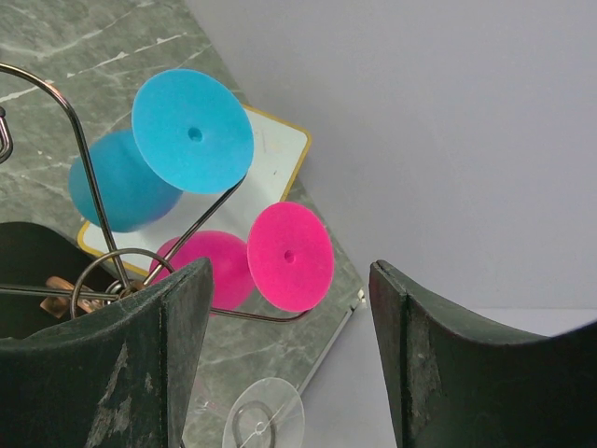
[request] To get my fingers lined up with the blue cup @ (x=137, y=198), which way and how far do I move sideways? [cm]
[reply] 12.0 left
[request] Where along the depth axis is the blue cup @ (x=137, y=198), counting from the camera? [cm]
[reply] 26.8
